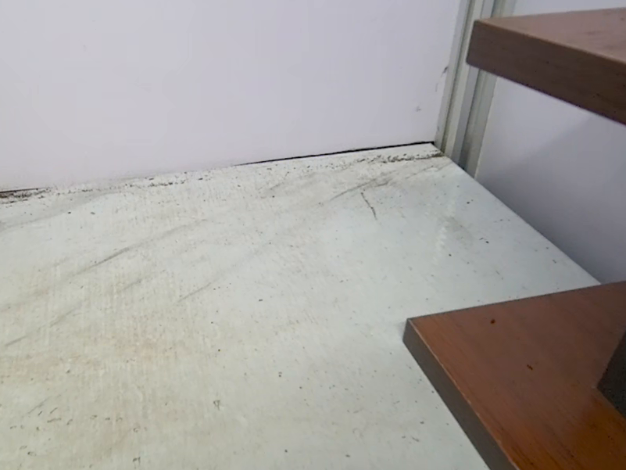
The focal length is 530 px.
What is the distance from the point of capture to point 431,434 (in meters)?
0.261

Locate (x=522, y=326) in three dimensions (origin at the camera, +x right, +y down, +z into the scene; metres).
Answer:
(0.109, 0.047, 0.307)

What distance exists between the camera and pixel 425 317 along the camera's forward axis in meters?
0.307

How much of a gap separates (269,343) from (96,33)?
0.260 m

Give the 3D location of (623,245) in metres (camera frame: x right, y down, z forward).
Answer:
(0.197, 0.008, 0.387)

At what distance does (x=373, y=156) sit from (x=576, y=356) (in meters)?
0.264

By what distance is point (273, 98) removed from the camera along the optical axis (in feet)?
1.520

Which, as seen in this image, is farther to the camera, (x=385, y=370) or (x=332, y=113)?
(x=332, y=113)

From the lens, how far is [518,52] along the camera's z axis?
20.6 centimetres

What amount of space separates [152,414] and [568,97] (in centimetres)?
21.2

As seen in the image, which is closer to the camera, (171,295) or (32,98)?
(171,295)

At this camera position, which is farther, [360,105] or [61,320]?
[360,105]

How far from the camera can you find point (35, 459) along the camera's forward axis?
221mm

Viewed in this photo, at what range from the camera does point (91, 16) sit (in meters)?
0.379

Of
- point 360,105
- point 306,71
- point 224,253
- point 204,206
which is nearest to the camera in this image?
point 224,253

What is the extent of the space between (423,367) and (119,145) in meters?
0.295

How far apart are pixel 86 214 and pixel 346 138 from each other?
24.7 centimetres

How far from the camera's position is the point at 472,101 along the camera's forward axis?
50.8cm

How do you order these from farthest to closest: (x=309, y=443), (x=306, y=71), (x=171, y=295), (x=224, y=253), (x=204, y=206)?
(x=306, y=71) → (x=204, y=206) → (x=224, y=253) → (x=171, y=295) → (x=309, y=443)

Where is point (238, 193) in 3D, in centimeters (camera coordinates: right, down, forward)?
(-6.5, -3.2, 43.6)

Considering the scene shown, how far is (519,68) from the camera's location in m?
0.205

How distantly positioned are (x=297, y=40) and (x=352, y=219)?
148mm

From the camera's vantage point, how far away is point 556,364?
28.5 cm
